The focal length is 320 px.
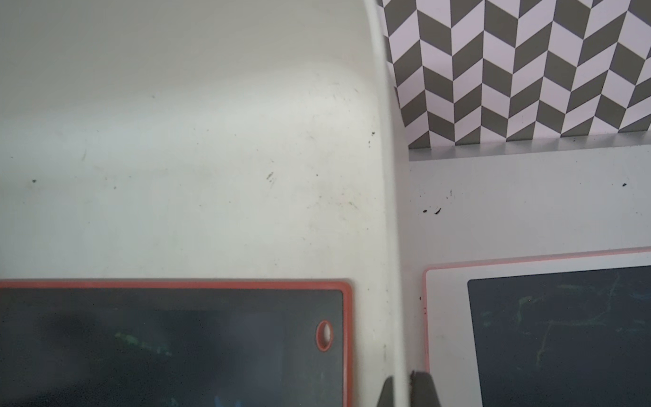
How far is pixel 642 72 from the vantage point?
206 millimetres

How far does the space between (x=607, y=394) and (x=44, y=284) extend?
10.53 inches

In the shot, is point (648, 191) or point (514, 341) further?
point (648, 191)

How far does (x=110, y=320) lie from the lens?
0.457 feet

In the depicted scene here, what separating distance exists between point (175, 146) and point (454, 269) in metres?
0.18

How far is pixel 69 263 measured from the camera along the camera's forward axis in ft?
0.52

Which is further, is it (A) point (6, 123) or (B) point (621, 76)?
(B) point (621, 76)

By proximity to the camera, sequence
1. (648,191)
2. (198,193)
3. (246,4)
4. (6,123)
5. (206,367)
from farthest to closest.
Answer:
(648,191)
(6,123)
(198,193)
(206,367)
(246,4)

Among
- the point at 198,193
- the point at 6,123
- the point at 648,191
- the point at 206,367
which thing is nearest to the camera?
the point at 206,367

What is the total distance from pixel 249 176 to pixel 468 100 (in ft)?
0.68

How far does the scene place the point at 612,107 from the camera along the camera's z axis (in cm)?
22.7

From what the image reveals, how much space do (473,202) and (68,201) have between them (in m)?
0.25

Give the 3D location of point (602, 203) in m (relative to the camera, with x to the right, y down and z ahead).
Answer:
(0.208, 0.000, 0.208)

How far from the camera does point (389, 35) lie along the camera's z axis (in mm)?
233

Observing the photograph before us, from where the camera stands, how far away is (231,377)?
12.0 centimetres

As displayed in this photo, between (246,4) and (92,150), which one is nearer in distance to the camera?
(246,4)

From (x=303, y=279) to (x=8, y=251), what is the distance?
0.479ft

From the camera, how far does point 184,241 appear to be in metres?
0.14

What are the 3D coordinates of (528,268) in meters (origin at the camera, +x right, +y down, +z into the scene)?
(0.136, 0.040, 0.191)

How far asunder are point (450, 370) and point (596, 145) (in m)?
0.23

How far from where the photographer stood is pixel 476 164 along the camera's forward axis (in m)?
0.27

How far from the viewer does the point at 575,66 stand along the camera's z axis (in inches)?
8.50

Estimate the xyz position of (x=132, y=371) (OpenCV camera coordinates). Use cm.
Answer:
(-7.1, 5.9, 13.2)
